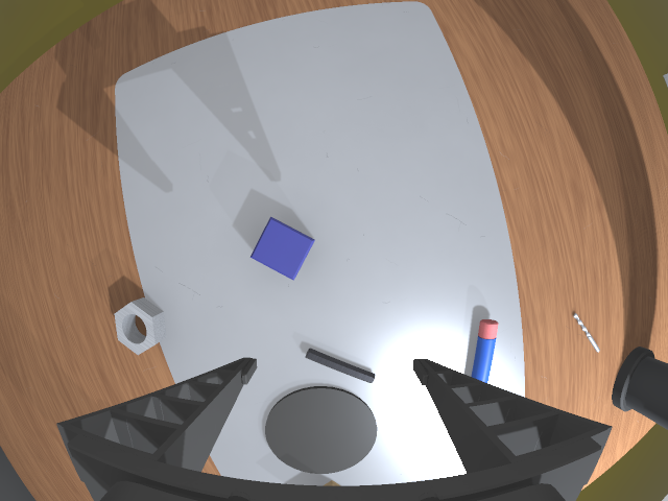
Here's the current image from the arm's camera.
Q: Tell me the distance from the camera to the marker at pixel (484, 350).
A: 0.223 m
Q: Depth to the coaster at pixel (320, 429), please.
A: 0.230 m
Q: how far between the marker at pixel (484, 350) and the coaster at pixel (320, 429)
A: 0.152 m
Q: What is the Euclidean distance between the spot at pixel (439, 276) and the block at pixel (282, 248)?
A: 0.124 m
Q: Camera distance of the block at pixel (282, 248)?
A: 0.202 m
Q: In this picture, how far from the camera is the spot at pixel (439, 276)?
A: 0.233 m
